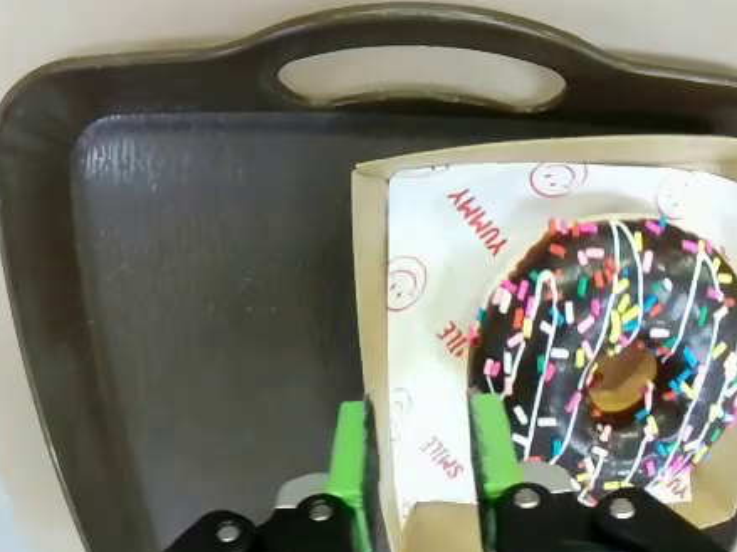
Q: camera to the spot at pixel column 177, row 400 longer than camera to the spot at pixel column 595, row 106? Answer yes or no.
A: Yes.
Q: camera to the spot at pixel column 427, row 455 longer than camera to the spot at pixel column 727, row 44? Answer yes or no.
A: Yes.
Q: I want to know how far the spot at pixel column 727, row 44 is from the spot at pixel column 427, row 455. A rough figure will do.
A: Roughly 7 inches.
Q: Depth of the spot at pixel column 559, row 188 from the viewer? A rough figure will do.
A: Roughly 7 inches.
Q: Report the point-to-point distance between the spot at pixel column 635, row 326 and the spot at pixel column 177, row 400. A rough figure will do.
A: Roughly 7 inches.
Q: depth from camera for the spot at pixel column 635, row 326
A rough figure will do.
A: Roughly 6 inches.
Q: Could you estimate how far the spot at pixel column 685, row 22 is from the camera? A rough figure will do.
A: Roughly 7 inches.
